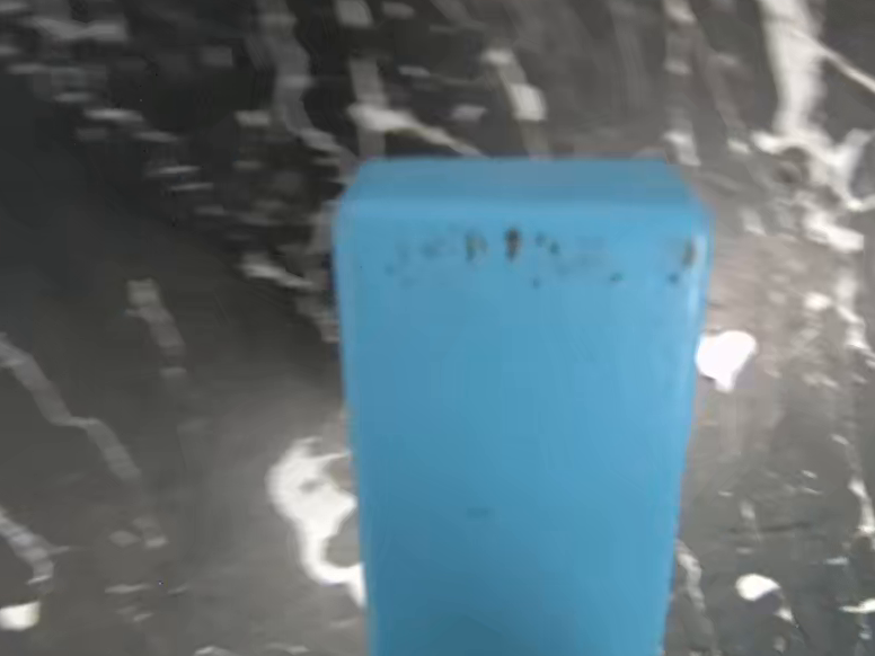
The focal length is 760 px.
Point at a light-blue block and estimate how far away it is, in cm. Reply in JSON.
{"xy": [519, 275], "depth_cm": 5.6}
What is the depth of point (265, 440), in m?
0.127
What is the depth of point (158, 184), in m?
0.110
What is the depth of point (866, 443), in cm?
14.6
